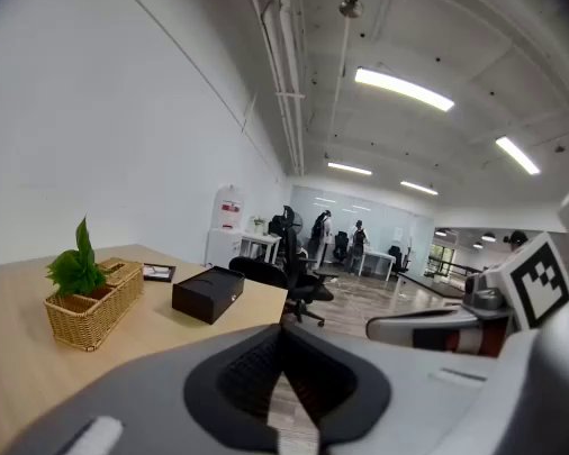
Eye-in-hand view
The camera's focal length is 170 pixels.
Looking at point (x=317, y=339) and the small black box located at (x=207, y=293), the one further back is the small black box located at (x=207, y=293).
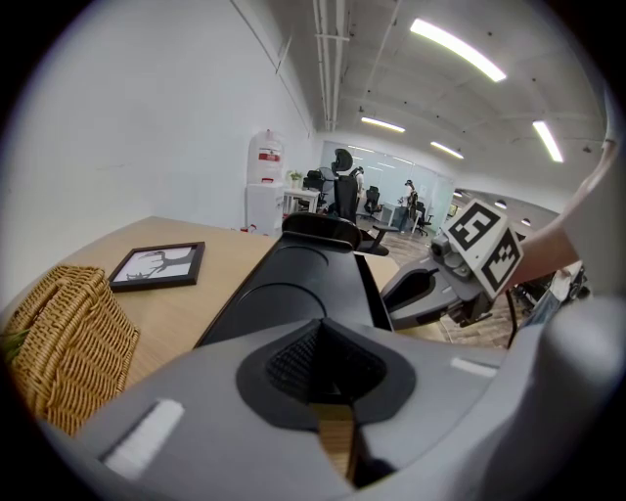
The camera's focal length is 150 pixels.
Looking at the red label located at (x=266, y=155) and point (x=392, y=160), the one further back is point (x=392, y=160).
